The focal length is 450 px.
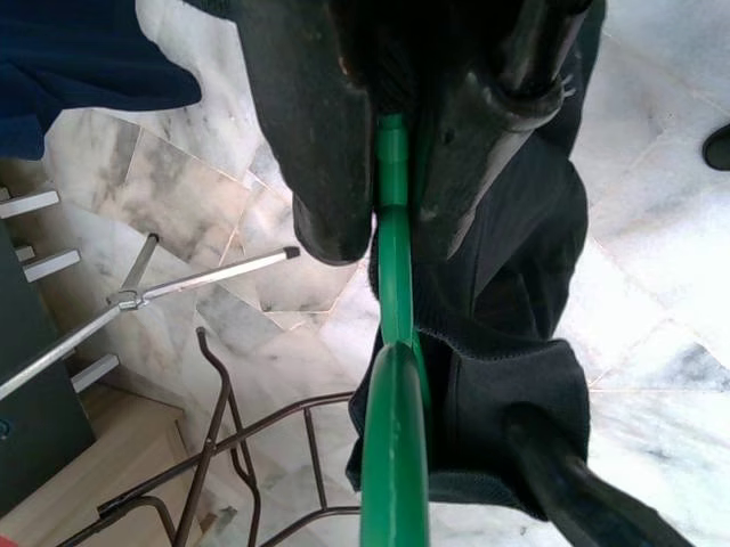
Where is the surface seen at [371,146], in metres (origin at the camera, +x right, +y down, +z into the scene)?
(0.001, -0.019, 0.062)

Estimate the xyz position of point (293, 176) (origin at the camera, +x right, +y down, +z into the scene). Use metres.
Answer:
(-0.011, -0.016, 0.068)

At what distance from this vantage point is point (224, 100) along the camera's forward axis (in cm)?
92.5

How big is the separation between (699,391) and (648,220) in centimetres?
33.7

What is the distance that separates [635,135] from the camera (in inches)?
26.09

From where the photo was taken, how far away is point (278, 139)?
62 millimetres

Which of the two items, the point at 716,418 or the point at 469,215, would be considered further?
the point at 716,418

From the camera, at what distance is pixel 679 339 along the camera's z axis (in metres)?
0.765

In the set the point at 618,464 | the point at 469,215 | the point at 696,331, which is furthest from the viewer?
the point at 618,464

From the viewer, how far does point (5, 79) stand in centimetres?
55.7

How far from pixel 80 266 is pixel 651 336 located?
1.520 metres

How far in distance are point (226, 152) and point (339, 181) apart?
3.268 feet

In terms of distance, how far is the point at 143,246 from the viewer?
3.649 feet

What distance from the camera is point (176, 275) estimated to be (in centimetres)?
121.4

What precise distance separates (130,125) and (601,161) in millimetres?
1012

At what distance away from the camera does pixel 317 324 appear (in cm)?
108.4

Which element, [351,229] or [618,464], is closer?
[351,229]

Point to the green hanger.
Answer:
[394, 457]
